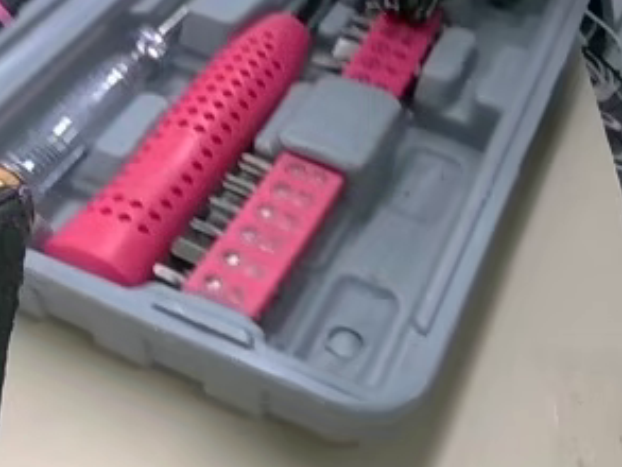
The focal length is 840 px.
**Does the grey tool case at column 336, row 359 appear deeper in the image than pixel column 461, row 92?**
No

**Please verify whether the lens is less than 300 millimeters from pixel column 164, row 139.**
Yes

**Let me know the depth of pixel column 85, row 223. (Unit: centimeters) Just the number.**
18.1

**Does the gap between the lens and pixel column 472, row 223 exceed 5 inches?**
Yes

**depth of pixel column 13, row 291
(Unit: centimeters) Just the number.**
9.4

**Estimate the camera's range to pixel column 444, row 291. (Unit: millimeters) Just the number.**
181

